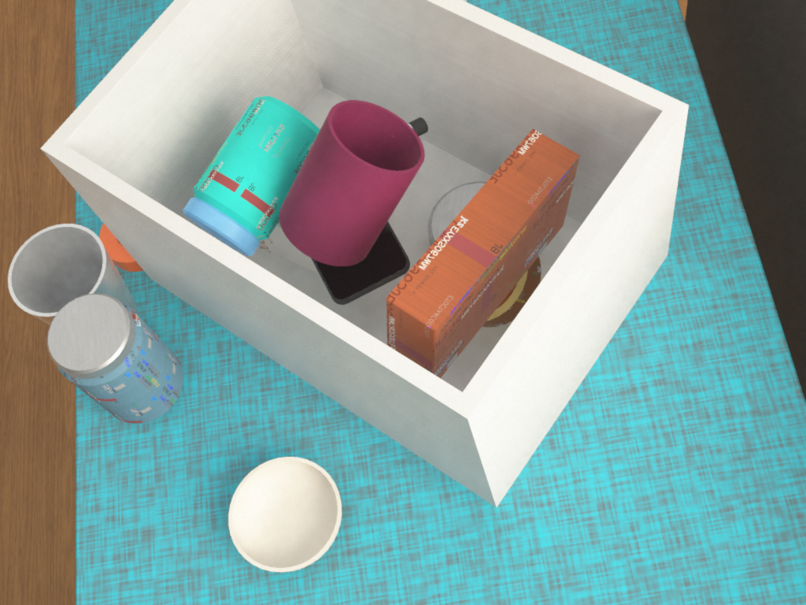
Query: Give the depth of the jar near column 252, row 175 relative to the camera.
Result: 81.6 centimeters
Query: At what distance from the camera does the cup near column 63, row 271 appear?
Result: 94.1 centimeters
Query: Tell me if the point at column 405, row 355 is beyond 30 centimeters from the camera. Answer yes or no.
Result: yes
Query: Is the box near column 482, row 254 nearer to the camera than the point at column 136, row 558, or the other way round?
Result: the box near column 482, row 254
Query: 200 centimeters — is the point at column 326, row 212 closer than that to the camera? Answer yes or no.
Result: yes
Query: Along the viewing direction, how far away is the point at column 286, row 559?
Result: 84.4 centimeters
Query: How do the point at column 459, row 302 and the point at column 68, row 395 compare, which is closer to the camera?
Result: the point at column 459, row 302
